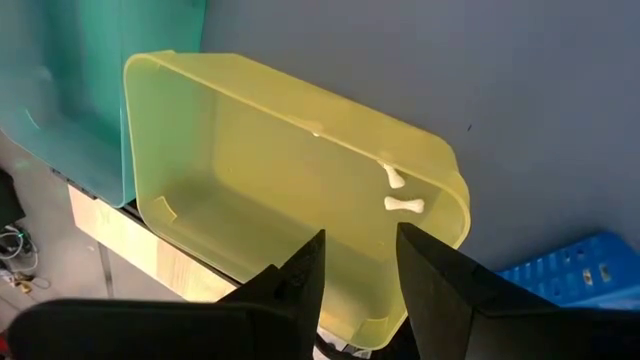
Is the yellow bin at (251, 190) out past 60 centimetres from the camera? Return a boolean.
false

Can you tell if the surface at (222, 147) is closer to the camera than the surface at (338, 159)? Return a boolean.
false

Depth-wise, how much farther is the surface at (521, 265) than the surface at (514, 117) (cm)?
about 3.2 centimetres

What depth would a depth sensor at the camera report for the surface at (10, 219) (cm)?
about 252.6 centimetres

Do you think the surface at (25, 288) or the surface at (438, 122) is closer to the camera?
the surface at (438, 122)

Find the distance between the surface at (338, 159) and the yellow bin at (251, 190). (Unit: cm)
about 8.3 centimetres

